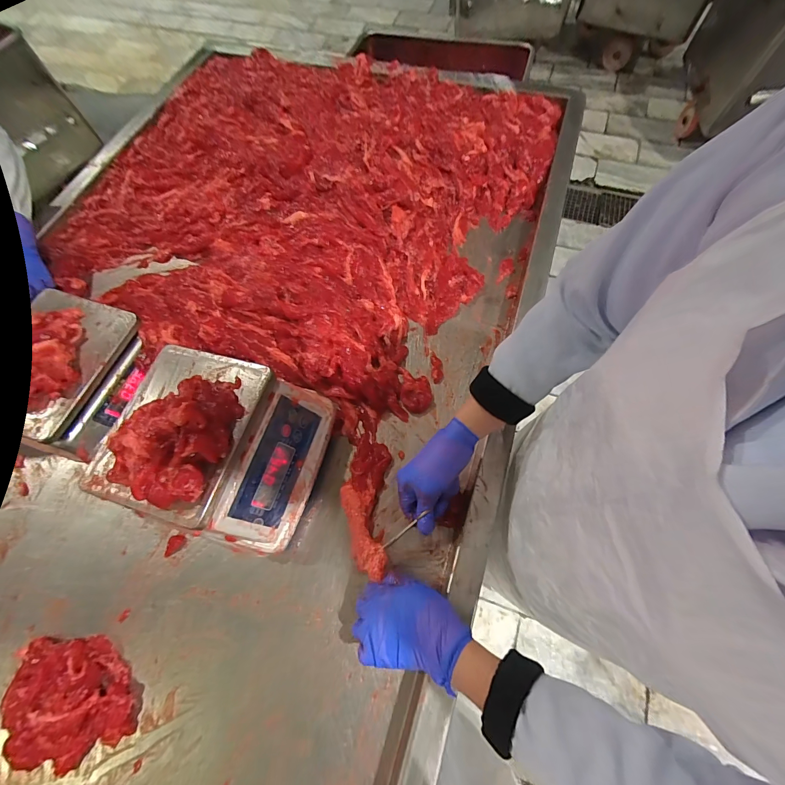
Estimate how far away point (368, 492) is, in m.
0.512
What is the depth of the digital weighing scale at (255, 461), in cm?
47.8
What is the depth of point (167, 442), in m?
0.392
